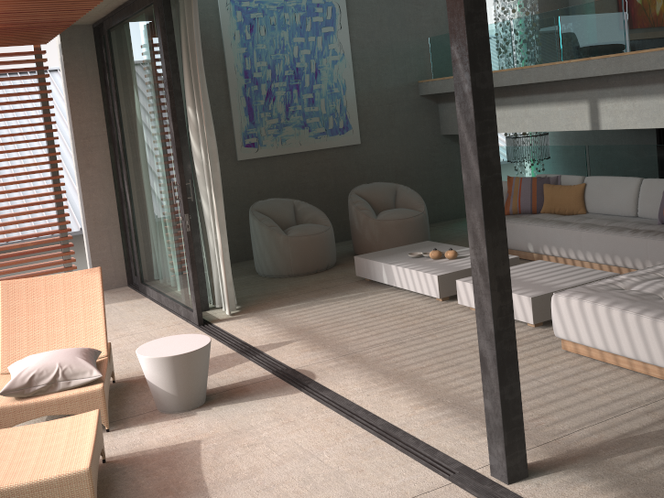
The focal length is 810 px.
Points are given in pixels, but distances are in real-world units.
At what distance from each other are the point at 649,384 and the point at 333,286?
12.5ft

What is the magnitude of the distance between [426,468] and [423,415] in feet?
2.02

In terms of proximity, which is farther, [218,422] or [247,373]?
[247,373]

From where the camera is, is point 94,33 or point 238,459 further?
point 94,33

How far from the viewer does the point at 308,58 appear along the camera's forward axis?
1000cm

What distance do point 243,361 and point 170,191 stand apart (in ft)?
6.41

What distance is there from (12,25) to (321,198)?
456cm

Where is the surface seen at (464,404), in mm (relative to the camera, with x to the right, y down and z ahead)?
(760, 884, 4725)

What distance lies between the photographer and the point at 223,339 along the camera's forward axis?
6603 millimetres

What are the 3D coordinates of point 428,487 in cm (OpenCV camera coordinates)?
(44, 110, 384)

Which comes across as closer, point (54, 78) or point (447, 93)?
point (447, 93)

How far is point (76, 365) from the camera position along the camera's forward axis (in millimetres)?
4960

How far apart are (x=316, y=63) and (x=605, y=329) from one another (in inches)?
241

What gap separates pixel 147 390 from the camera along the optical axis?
5.64 meters

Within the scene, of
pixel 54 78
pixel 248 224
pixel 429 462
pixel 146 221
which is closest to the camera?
pixel 429 462

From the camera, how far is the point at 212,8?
9.39 meters

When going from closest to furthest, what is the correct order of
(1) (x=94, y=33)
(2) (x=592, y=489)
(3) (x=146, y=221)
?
(2) (x=592, y=489), (3) (x=146, y=221), (1) (x=94, y=33)

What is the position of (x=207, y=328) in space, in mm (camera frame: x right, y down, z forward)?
(-1075, 678, 7054)

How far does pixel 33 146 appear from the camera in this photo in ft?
45.5

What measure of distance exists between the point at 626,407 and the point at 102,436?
2822 mm

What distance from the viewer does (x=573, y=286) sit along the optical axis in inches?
239

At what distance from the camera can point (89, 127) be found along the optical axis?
8.90 meters

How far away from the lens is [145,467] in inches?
174
